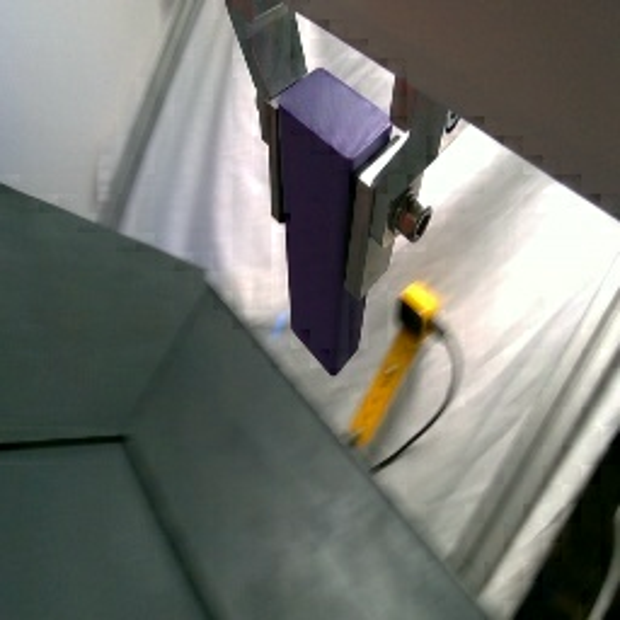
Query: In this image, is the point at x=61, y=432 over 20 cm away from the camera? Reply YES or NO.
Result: YES.
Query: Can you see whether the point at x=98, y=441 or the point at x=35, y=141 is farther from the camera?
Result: The point at x=35, y=141.
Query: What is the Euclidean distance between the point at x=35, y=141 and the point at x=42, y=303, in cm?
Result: 59.2 cm.
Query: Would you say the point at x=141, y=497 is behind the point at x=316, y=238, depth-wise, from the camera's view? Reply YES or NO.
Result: YES.
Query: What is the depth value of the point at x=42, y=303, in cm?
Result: 42.0 cm.
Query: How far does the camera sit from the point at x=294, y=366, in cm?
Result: 63.3 cm.
